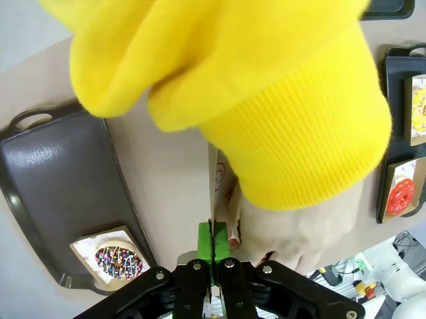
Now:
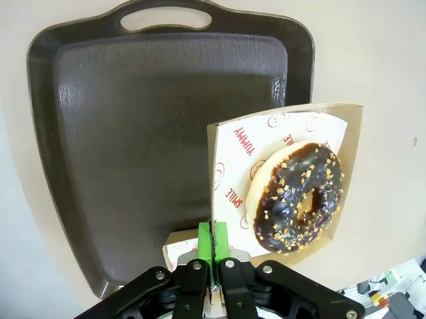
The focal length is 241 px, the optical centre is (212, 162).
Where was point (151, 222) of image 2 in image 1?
[69, 232]
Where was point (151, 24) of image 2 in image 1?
[30, 123]
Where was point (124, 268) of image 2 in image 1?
[69, 264]
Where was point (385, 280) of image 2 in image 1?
[359, 269]
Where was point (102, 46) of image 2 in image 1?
[15, 139]
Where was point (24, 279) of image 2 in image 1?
[22, 280]
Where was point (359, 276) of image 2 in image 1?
hidden
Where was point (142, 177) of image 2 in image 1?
[54, 206]
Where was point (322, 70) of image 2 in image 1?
[127, 117]
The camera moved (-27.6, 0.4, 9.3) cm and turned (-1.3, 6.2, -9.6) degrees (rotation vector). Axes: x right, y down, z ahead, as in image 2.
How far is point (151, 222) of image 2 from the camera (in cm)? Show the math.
In image 1: (69, 232)
Lens distortion: too large to triangulate
Depth by eye ~ 28.9 cm
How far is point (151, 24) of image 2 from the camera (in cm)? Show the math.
In image 1: (30, 123)
Lens distortion: too large to triangulate
Depth by eye ~ 20.1 cm
